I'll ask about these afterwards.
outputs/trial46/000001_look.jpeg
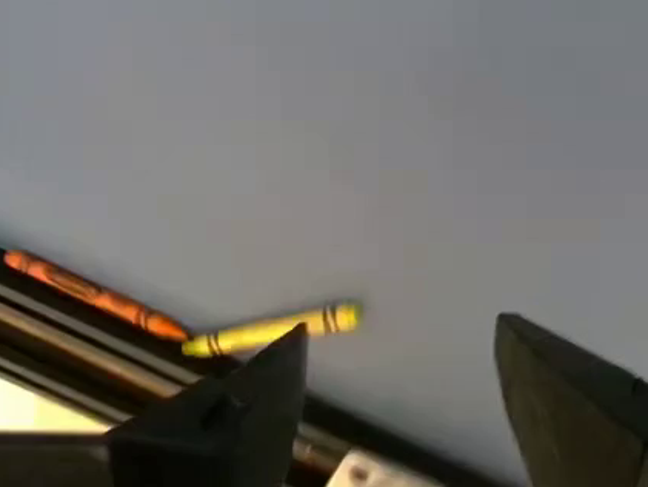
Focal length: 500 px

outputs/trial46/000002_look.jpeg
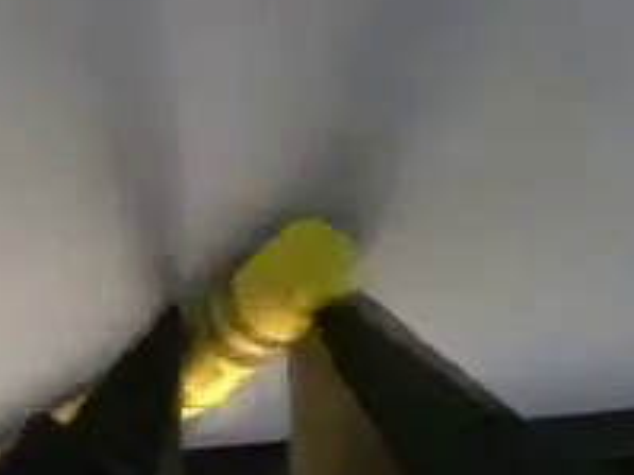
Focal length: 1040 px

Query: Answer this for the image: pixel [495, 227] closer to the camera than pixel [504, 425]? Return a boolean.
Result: false
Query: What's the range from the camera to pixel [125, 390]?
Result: 7.8 cm
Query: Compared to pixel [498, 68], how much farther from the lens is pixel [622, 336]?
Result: 4.6 cm
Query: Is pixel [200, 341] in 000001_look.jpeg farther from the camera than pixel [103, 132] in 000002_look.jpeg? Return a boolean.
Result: true
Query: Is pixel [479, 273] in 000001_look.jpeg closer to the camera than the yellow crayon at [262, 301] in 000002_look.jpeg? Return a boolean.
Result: false
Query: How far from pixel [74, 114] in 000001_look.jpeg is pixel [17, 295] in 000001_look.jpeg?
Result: 9.3 cm
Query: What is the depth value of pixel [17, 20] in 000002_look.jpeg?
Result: 7.2 cm
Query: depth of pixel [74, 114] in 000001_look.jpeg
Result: 20.5 cm
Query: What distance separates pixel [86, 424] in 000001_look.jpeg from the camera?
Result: 27.0 cm
